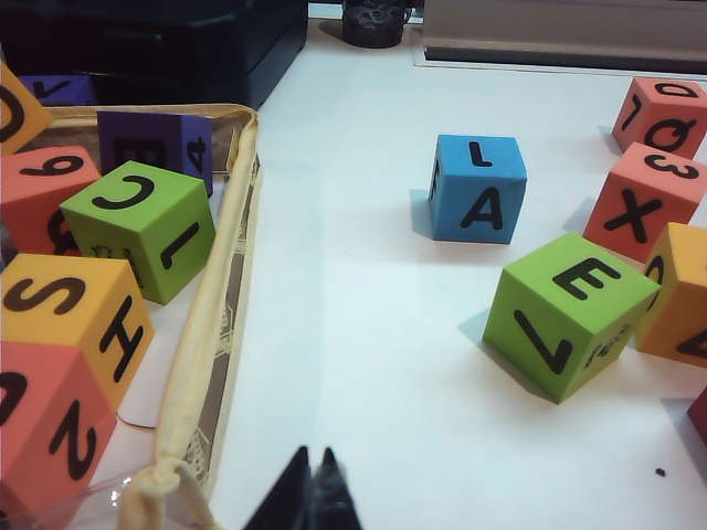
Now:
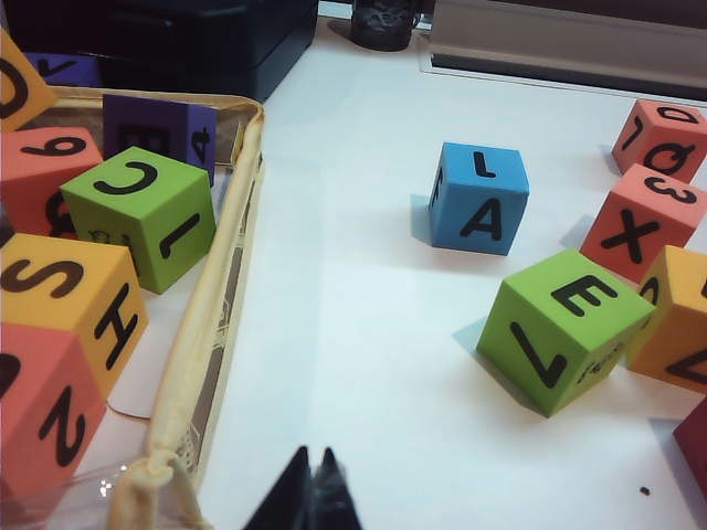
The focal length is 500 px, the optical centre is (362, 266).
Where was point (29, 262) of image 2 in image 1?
[32, 281]
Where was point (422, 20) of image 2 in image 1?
[413, 14]
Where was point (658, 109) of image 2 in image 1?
[656, 86]
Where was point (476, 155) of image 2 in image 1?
[472, 145]
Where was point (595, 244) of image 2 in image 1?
[598, 226]
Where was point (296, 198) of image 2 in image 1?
[295, 200]
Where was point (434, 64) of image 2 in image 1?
[428, 57]
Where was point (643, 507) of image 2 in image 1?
[660, 489]
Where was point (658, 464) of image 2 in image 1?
[674, 444]
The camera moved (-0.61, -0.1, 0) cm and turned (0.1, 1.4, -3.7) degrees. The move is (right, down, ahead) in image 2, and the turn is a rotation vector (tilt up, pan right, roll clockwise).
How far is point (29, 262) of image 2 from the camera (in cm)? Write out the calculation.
Match in image 1: (32, 281)
Lens distortion: small
Without the rotation = (32, 281) rotated by (-0.1, -1.4, 3.7) degrees = (14, 260)
Shift in x = 14 - 29 = -15 px
Pixels from centre = 14 - 362 = -348 px
Depth = (focal length * move right - pixels from centre * move ahead) / shift = (500 * (-0.61) - (-348) * 0) / (-15) = (-305 - 0) / (-15) = -305 / (-15) = 20.3 cm
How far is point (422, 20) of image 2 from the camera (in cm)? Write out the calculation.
Match in image 1: (413, 14)
Lens distortion: small
Without the rotation = (413, 14) rotated by (-0.1, -1.4, 3.7) degrees = (417, 19)
Shift in x = 417 - 422 = -5 px, too small to triangulate
Depth ~ 68.2 cm
